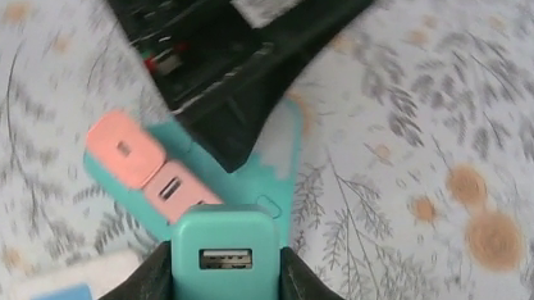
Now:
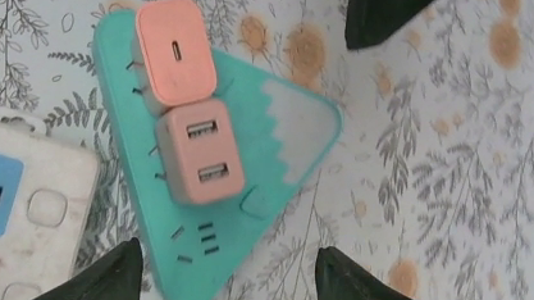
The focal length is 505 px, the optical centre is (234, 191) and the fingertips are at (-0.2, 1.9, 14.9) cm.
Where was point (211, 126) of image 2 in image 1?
[176, 182]
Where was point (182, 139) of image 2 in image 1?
[160, 203]
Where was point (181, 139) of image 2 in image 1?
[160, 204]
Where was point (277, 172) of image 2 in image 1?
[270, 175]
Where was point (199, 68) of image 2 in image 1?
[146, 149]
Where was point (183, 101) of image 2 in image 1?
[148, 178]
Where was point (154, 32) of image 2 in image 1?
[102, 148]
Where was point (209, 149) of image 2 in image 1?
[182, 199]
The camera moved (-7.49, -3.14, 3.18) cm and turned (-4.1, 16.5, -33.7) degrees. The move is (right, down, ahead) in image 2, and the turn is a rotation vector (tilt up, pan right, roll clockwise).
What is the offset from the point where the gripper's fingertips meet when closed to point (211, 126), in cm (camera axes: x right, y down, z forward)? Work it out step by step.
Match in image 1: (176, 182)
Lens distortion: small
Corrected for the turn = (176, 182) rotated by (4.1, -16.5, 33.7) degrees = (55, 68)
Parallax in x = 55 - 211 = -156 px
Pixels from centre = 55 - 234 = -179 px
Depth = (focal length * move right - pixels from centre * move ahead) / parallax = (505 * (-7.49) - (-179) * 3.18) / (-156) = (-3782.45 - (-569.22)) / (-156) = -3213.23 / (-156) = 20.6 cm
Right of the camera = (x - centre x) * depth / focal length = (211 - 234) * 20.6 / 505 = -0.9 cm
Down from the camera = (y - centre y) * depth / focal length = (126 - 191) * 20.6 / 505 = -2.7 cm
From the fingertips = (right, down, depth) - fingertips = (-0.9, -2.7, 20.6) - (-0.2, 1.9, 14.9) = (-0.7, -4.6, 5.7) cm
Between the fingers? no
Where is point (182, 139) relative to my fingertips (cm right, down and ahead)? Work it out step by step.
Match in image 1: (160, 203)
Lens distortion: small
Corrected for the turn = (160, 203) rotated by (4.1, -16.5, 33.7) degrees = (26, 77)
Parallax in x = 26 - 182 = -156 px
Pixels from centre = 26 - 234 = -208 px
Depth = (focal length * move right - pixels from centre * move ahead) / parallax = (505 * (-7.49) - (-208) * 3.18) / (-156) = (-3782.45 - (-661.44)) / (-156) = -3121.01 / (-156) = 20.0 cm
Right of the camera = (x - centre x) * depth / focal length = (182 - 234) * 20.0 / 505 = -2.1 cm
Down from the camera = (y - centre y) * depth / focal length = (139 - 191) * 20.0 / 505 = -2.1 cm
From the fingertips = (right, down, depth) - fingertips = (-2.1, -2.1, 20.0) - (-0.2, 1.9, 14.9) = (-1.9, -4.0, 5.1) cm
Between the fingers? no
